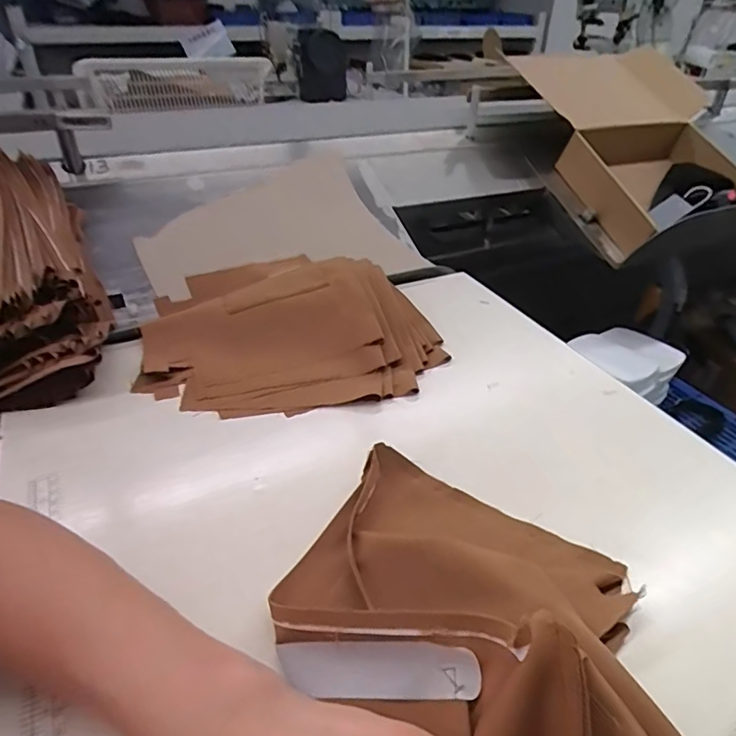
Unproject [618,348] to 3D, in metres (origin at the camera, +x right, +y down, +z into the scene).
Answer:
(0.487, -0.038, 1.043)

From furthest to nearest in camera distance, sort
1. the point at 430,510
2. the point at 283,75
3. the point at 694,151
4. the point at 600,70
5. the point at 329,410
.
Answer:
the point at 283,75, the point at 600,70, the point at 694,151, the point at 329,410, the point at 430,510

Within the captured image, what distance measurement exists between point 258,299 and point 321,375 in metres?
0.124

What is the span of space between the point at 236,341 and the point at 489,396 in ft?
0.844

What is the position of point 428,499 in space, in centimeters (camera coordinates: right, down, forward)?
(4.5, 9.7, 39.8)

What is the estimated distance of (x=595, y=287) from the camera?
1.873 m

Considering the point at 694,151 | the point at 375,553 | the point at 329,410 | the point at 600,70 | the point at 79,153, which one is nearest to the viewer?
the point at 375,553

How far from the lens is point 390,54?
7.244 ft

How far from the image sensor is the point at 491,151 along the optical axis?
45.99 inches

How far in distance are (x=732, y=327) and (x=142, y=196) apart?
142.3cm

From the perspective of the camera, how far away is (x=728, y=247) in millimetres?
1417

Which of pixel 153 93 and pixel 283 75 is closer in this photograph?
pixel 153 93

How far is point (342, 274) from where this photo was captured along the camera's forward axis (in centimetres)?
61.9

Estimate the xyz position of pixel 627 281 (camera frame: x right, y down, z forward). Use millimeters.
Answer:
(830, -276, 1718)

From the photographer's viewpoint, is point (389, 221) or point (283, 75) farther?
point (283, 75)

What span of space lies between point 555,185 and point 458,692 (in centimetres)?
109.6

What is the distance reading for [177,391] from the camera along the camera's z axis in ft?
1.660

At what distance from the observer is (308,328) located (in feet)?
1.820

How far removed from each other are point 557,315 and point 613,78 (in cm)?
78.6

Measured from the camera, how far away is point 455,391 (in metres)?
0.516

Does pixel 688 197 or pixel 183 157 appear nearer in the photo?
pixel 183 157

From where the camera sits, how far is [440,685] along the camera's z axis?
10.25 inches

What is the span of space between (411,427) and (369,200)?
1.950 feet
